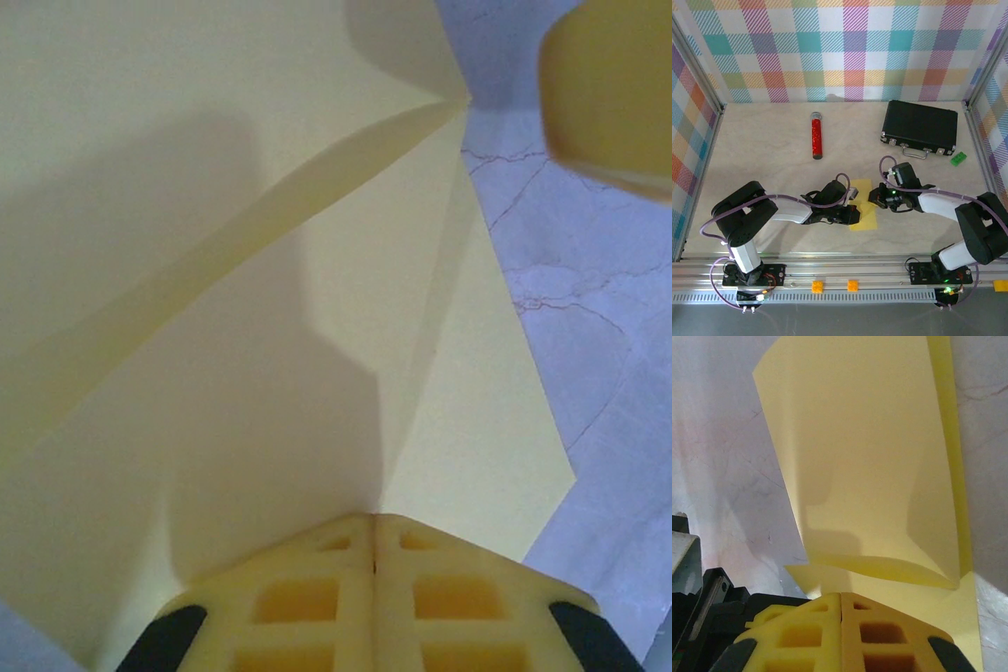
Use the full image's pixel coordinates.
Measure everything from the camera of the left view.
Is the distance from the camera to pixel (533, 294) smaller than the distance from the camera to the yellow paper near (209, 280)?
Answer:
nope
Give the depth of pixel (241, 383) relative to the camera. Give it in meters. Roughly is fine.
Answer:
0.08 meters
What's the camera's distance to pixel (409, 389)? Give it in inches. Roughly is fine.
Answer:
4 inches
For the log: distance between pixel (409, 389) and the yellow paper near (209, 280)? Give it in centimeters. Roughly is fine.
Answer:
4 centimeters
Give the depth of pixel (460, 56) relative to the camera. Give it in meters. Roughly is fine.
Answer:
0.11 meters
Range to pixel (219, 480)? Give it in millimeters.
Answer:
78 millimeters
